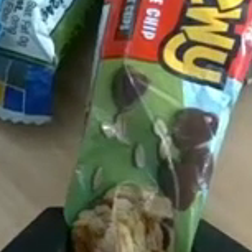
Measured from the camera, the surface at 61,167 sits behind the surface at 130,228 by 3 centimetres.
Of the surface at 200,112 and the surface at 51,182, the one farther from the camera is the surface at 51,182.
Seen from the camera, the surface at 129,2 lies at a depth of 10 centimetres.
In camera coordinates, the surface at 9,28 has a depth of 11 centimetres.
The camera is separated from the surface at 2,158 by 12 centimetres.
